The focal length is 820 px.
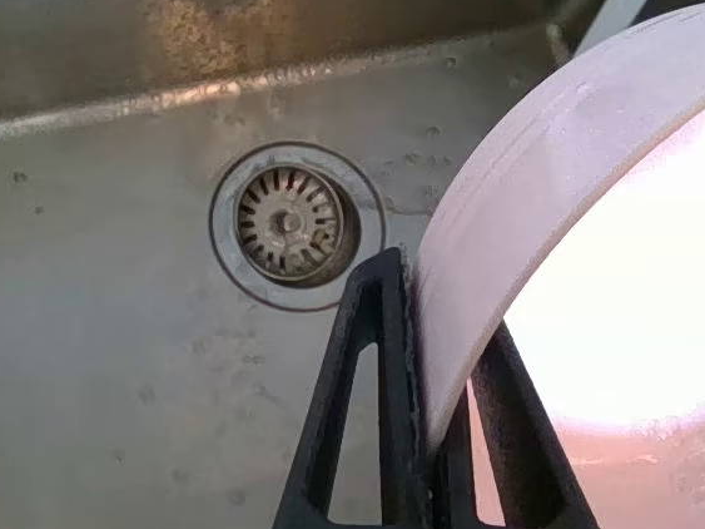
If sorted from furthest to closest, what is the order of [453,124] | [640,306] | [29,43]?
[453,124], [29,43], [640,306]

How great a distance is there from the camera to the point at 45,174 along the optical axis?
513 millimetres

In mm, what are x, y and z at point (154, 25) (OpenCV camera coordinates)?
(-115, -138, 480)

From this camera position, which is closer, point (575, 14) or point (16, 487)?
point (16, 487)

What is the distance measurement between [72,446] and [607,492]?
37.7cm

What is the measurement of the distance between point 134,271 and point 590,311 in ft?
1.27

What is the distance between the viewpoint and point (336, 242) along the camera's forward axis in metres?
0.55

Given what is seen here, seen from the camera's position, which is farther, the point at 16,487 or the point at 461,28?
the point at 461,28

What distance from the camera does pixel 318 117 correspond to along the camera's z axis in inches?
22.56

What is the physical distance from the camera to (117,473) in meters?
0.48

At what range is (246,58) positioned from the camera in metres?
0.54

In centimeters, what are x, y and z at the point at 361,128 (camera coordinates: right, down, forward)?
(0.6, -9.4, 57.9)

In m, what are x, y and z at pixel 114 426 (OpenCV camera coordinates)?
(-0.144, 0.098, 0.484)

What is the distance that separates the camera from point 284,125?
0.56 meters

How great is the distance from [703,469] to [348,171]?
412 millimetres

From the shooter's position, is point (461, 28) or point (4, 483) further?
point (461, 28)

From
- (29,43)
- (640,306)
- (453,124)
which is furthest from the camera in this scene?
(453,124)

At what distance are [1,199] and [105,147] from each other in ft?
0.24

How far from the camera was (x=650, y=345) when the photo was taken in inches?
6.98

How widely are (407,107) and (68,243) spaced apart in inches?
9.97

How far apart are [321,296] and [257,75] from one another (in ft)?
0.52

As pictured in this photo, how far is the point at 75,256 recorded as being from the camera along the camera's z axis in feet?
1.66

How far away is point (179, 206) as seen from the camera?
53.1 cm
